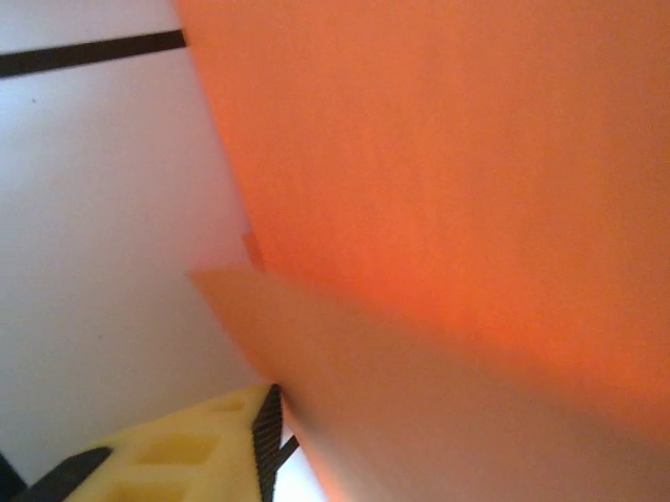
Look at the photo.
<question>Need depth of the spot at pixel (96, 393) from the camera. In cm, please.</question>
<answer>7.7 centimetres.</answer>
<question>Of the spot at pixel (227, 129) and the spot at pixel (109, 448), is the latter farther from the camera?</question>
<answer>No.</answer>
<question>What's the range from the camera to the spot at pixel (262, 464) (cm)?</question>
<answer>8.3 centimetres.</answer>
